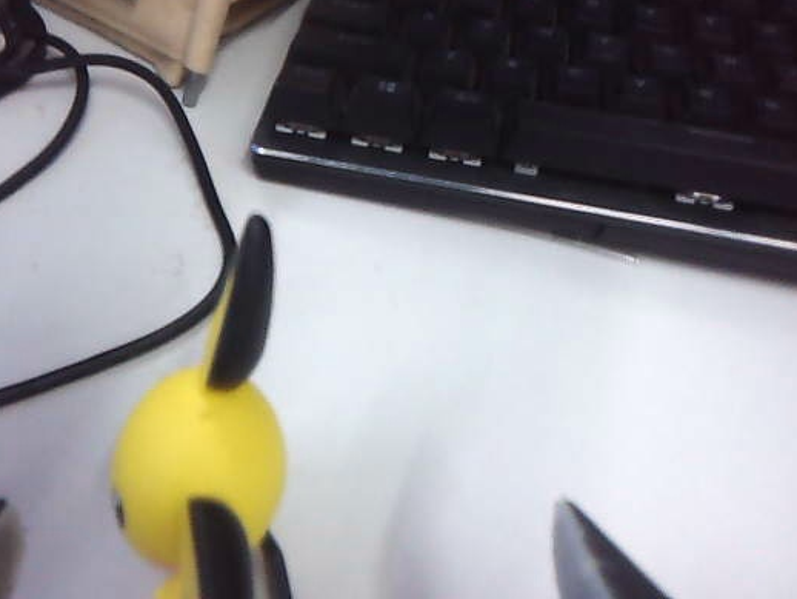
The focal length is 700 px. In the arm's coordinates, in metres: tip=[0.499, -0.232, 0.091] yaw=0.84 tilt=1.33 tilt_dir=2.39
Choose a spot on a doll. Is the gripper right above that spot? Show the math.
Doll: at (199, 467)
Spot straight below the gripper: (280, 535)
Gap right in the image ≈ -0.014 m
Gap up in the image ≈ 0.011 m
Image right, in the arm's axes = (cos(yaw), sin(yaw)) = (cos(0.84), sin(0.84)) = (0.667, 0.745)
Image up, in the arm's axes = (-sin(yaw), cos(yaw)) = (-0.745, 0.667)
Move = gap right × image right + gap up × image up = -0.014 × (0.667, 0.745) + 0.011 × (-0.745, 0.667) = (-0.018, -0.003) m
Goal = tip + move = (0.499, -0.232) + (-0.018, -0.003) = (0.481, -0.235) m
Length of the move = √((-0.018)² + (-0.003)²) = 0.018 m
Lined up (within 0.02 m)? 0.018 < 0.02, so yes
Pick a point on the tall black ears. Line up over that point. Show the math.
Tall black ears: at (243, 307)
Spot straight below the gripper: (280, 535)
Gap right in the image ≈ -0.009 m
Gap up in the image ≈ 0.028 m
Image right, in the arm's axes = (cos(yaw), sin(yaw)) = (cos(0.84), sin(0.84)) = (0.667, 0.745)
Image up, in the arm's axes = (-sin(yaw), cos(yaw)) = (-0.745, 0.667)
Move = gap right × image right + gap up × image up = -0.009 × (0.667, 0.745) + 0.028 × (-0.745, 0.667) = (-0.027, 0.012) m
Goal = tip + move = (0.499, -0.232) + (-0.027, 0.012) = (0.472, -0.220) m
Length of the move = √((-0.027)² + 0.012²) = 0.030 m
Lined up before the move (within 0.02 m)? 0.030 ≥ 0.02, so no
